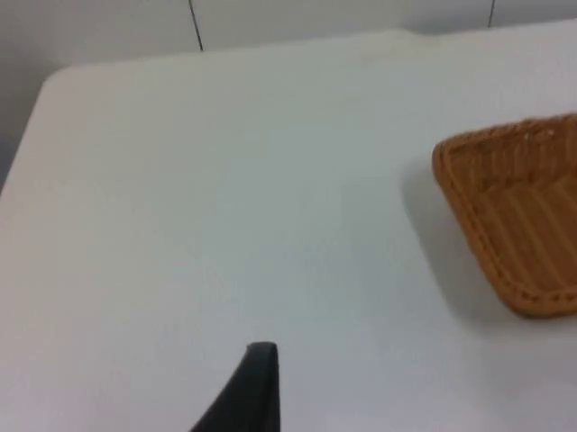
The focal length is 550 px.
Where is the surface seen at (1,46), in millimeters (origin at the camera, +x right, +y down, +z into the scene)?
(-387, -240, 743)

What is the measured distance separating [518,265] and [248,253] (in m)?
0.233

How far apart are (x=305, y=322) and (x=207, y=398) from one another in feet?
0.314

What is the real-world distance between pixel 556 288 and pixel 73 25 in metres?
0.653

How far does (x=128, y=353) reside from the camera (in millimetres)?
444

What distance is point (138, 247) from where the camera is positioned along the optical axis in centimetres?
51.8

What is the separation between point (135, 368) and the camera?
1.426 feet

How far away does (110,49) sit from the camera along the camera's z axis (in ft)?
2.499

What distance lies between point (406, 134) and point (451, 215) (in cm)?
12.2

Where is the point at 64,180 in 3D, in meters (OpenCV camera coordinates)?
(-0.241, -0.048, 0.590)

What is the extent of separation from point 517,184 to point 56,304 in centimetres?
43.3

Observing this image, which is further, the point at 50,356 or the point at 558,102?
the point at 558,102

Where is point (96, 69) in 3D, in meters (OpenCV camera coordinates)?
(-0.257, -0.205, 0.730)

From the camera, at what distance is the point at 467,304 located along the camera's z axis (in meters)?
0.448

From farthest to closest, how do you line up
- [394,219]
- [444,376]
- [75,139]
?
[75,139], [394,219], [444,376]

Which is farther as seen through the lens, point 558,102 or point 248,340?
point 558,102

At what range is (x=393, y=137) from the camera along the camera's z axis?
59.4 centimetres

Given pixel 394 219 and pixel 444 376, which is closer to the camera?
pixel 444 376

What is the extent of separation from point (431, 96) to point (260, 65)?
0.220 metres

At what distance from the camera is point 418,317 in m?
0.445

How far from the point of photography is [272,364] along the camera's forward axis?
5.32 inches

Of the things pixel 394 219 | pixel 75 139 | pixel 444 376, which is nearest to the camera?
pixel 444 376

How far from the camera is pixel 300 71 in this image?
2.266 feet
